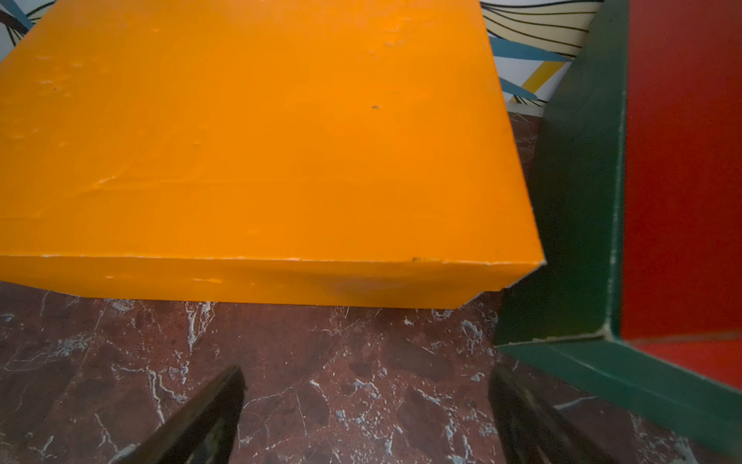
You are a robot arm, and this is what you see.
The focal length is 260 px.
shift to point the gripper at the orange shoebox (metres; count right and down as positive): (-0.059, -0.061)
